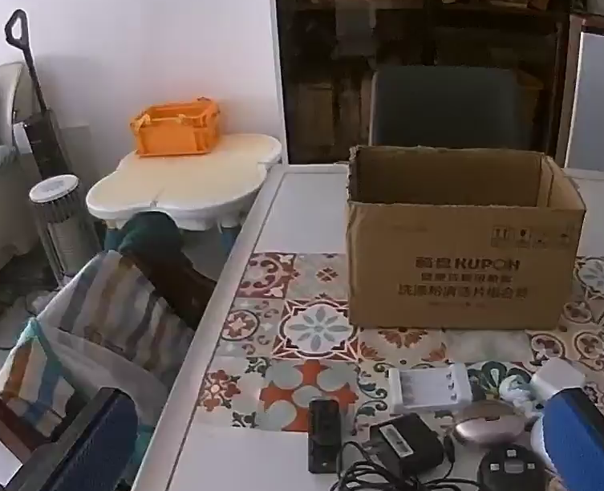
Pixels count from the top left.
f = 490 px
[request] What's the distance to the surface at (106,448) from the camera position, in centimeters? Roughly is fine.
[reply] Roughly 9 cm
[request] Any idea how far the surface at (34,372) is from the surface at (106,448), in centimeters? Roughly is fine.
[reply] Roughly 40 cm
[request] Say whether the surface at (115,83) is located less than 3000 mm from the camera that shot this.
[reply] Yes
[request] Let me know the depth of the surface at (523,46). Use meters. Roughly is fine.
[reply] Roughly 1.33 m
